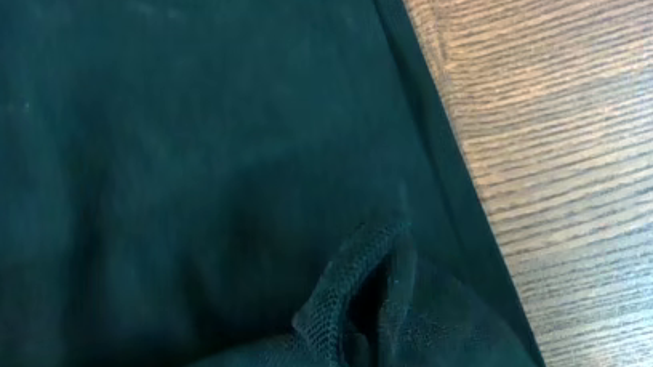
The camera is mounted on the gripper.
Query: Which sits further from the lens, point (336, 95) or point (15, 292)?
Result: Point (15, 292).
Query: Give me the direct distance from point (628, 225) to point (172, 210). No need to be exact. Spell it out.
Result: One hundred fifty-five millimetres.
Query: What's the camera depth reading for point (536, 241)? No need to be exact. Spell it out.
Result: One hundred sixty-nine millimetres.
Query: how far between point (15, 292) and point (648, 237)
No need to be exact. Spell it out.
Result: Two hundred twenty-two millimetres.
